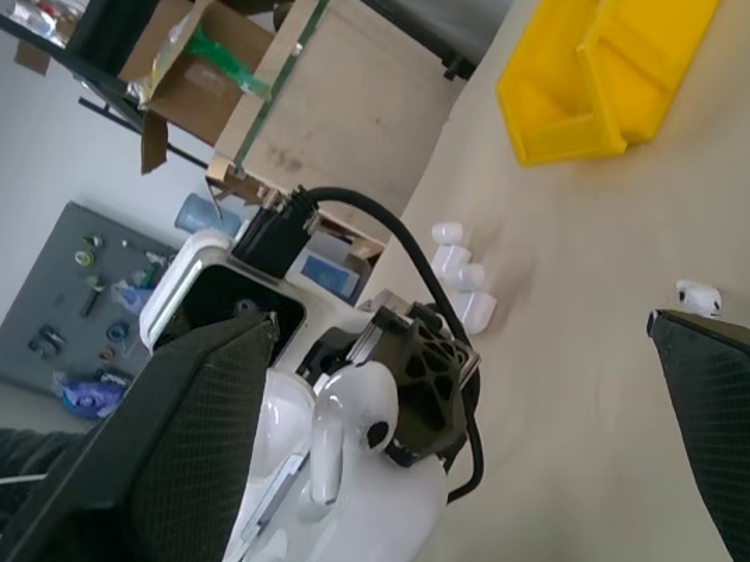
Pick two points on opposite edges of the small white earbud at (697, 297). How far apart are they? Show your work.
True size ≈ 2.0 cm
Endpoints: (678, 292), (721, 305)
Apparent size = √((721 - 678)² + (305 - 292)²) = 45 px
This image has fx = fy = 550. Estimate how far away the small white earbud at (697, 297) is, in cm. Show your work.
Distance = focal length · true size / apparent size = 550 · 2.0 / 45 = 24.4 cm
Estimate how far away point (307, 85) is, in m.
1.022
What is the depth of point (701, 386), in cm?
8.5
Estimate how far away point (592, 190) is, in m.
0.423
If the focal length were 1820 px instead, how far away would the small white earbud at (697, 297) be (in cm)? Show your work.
Distance = focal length · true size / apparent size = 1820 · 2.0 / 45 = 80.9 cm
